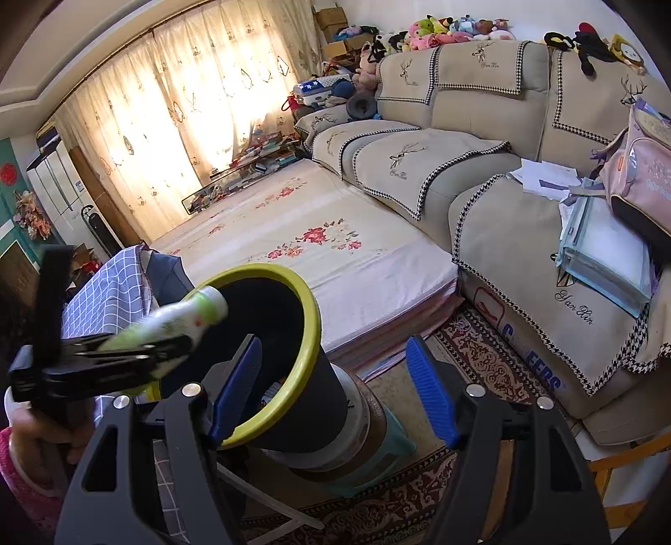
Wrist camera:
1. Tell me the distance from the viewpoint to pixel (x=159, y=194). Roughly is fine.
Close to 223 centimeters.
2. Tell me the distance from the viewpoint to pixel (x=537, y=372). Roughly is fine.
Close to 57 centimeters.
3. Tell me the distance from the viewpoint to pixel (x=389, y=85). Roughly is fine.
Close to 147 centimeters.
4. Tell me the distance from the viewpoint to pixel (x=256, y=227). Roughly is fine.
Close to 154 centimeters.
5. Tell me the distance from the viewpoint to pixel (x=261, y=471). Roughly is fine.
Close to 69 centimeters.
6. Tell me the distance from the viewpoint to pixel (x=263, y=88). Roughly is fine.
Close to 207 centimeters.
